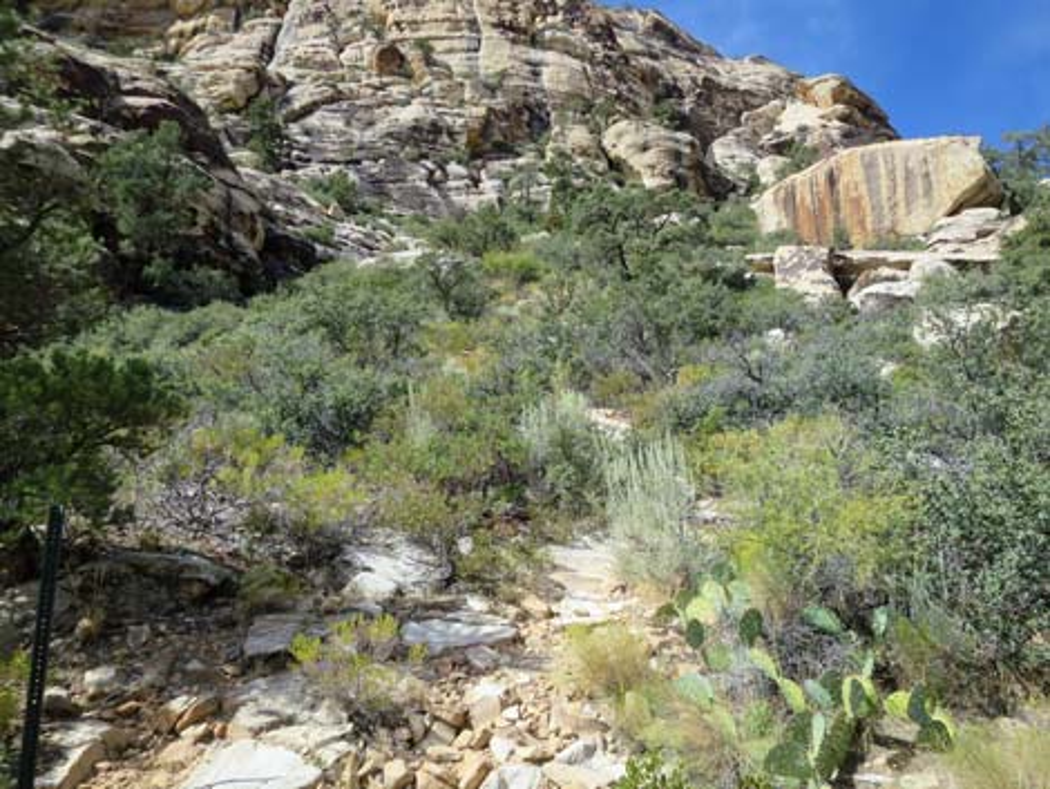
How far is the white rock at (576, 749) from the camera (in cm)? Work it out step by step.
Edges: (555, 760), (596, 741)
Physical size ≈ 17.4 cm
Size in the image = sqrt((596 - 555)^2 + (760 - 741)^2) = 45 px
Focal length ≈ 630 px
Depth = focal length * physical size / size in the image = 630 * 17.4 / 45 = 243.6 cm
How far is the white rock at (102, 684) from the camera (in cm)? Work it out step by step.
Edges: (81, 682), (119, 682)
Physical size ≈ 16.7 cm
Size in the image = 119 - 81 = 38 px
Depth = focal length * physical size / size in the image = 630 * 16.7 / 38 = 276.9 cm
